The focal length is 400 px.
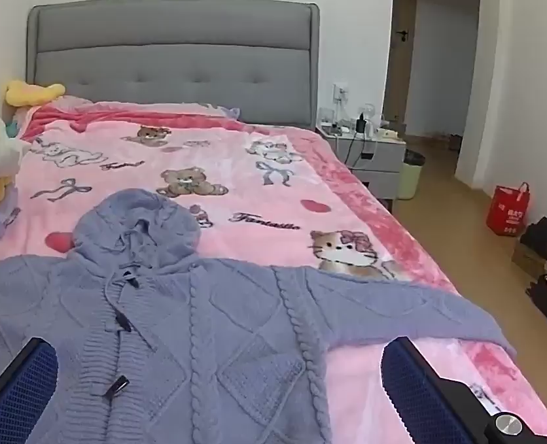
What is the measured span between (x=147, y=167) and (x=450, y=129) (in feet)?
12.234

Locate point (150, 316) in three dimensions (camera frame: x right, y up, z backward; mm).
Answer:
(-180, -141, -566)

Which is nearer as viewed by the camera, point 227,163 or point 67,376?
point 67,376

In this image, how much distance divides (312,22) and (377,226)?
1455 mm

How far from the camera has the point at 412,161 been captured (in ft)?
7.803

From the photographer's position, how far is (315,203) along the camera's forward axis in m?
1.088

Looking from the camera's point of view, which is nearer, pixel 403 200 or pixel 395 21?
pixel 403 200

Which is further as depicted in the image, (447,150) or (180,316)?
(447,150)

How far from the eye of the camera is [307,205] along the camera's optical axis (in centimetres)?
105.4

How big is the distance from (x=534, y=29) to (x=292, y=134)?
73.50 inches

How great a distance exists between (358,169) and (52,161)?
1466 mm

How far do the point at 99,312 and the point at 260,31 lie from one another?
180.4 centimetres

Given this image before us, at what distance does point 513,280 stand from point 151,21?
223.1 centimetres

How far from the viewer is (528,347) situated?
1.302 metres

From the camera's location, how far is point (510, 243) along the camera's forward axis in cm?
209.0

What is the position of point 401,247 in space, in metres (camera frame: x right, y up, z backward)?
(0.298, -0.058, -0.905)

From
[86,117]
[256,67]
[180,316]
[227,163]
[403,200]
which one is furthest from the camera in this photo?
[403,200]

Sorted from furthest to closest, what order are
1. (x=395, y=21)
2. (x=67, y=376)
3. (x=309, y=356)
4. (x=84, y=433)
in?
(x=395, y=21) → (x=309, y=356) → (x=67, y=376) → (x=84, y=433)

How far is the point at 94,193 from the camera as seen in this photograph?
99.1 cm

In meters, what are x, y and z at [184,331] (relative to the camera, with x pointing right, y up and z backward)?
(-0.124, -0.157, -0.552)

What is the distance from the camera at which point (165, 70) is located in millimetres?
1887

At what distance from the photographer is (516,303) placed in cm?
155.3

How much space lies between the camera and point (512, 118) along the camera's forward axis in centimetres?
234.0
